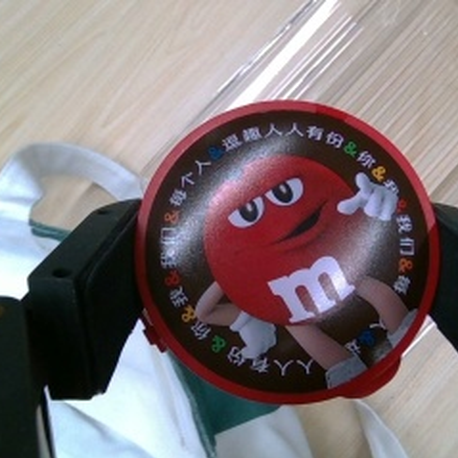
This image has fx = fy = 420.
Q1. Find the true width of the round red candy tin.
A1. Roughly 66 millimetres.

